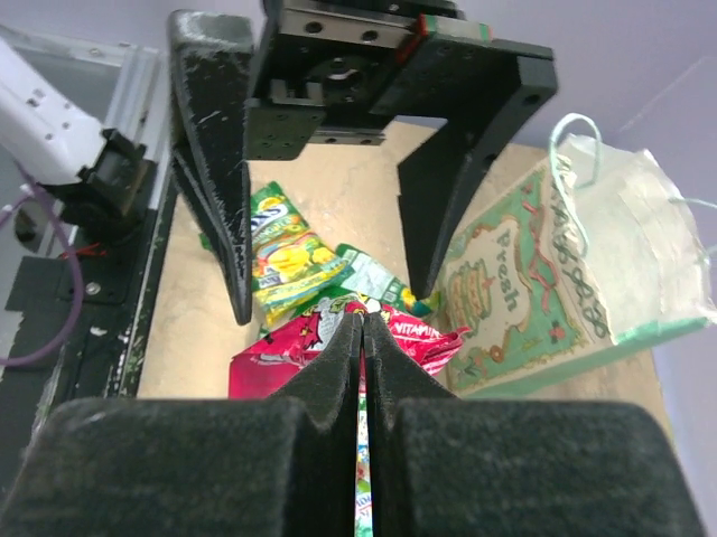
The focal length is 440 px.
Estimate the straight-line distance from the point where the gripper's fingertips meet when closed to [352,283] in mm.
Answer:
410

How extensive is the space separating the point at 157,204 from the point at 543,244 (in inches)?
18.42

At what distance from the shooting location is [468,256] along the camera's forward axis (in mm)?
525

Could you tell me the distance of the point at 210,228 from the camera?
0.618 ft

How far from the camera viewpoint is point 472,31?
0.155 metres

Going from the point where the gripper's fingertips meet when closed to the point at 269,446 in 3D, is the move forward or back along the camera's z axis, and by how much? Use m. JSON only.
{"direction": "back", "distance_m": 0.117}

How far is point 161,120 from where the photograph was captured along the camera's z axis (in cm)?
61.3

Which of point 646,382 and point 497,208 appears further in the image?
point 646,382

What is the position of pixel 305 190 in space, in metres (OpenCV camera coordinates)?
(-0.086, -0.119, 0.628)

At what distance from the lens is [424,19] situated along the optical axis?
0.485ft

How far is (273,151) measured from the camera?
208mm

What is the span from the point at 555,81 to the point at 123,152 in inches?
16.27

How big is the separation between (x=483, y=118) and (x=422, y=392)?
0.449ft

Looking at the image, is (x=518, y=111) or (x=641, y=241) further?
(x=641, y=241)

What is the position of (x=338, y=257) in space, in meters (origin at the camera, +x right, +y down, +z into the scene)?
(-0.034, -0.021, 0.561)

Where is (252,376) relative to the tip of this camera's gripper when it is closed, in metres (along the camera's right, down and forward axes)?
(-0.047, 0.028, 0.038)

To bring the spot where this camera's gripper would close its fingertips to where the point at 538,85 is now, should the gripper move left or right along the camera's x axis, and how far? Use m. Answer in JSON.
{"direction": "right", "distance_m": 0.066}

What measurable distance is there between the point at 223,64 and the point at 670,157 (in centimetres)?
78.9

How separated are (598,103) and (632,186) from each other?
0.340 m

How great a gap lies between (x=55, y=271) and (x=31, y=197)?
10.3 cm

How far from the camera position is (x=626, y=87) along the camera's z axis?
705mm

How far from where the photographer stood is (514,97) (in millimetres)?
167

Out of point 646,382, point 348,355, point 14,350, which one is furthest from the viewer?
point 646,382

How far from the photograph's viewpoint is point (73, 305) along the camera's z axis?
487 mm

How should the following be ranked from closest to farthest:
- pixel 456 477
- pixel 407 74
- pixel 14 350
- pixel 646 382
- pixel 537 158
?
pixel 456 477, pixel 407 74, pixel 14 350, pixel 646 382, pixel 537 158

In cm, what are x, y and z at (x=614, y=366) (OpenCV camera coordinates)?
(36.3, 13.5, 63.7)

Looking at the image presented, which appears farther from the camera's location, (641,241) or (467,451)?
(641,241)
